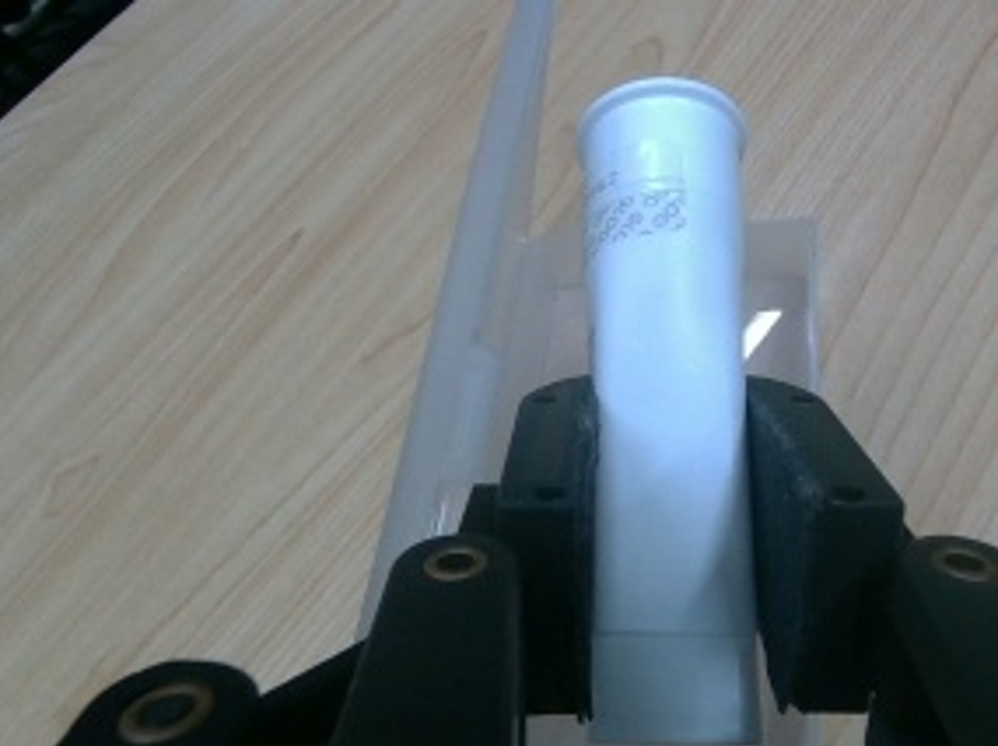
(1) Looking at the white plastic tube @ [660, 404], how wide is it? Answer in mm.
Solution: 19 mm
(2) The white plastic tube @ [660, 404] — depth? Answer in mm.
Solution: 98 mm
